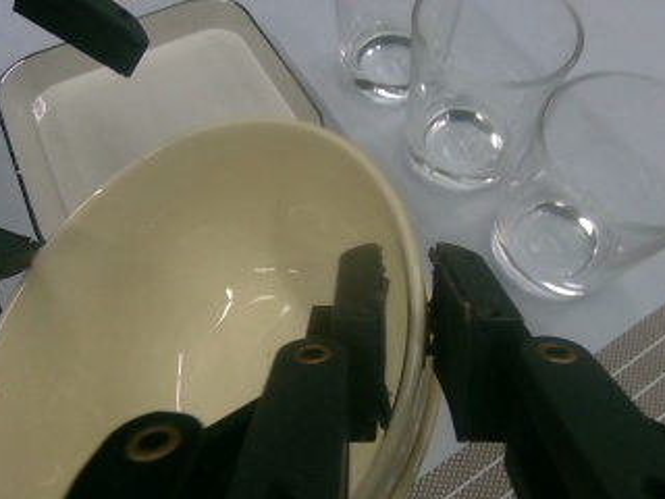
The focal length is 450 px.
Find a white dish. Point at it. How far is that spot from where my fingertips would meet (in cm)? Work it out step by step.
Where the fingertips would meet: pixel (401, 276), depth ~ 11.2 cm
White dish: pixel (88, 119), depth ~ 26.5 cm
Forward = object depth - fingertip depth = 26.5 - 11.2 = 15.3 cm
Right of the fingertips ~ -17.2 cm
Down from the fingertips ~ -8.4 cm
Total distance = sqrt(forward**2 + right**2 + down**2) = sqrt(15.3**2 + (-17.2)**2 + (-8.4)**2) = 24.5 cm
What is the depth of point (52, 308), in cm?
11.5
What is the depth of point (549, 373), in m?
0.063
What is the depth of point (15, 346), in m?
0.105
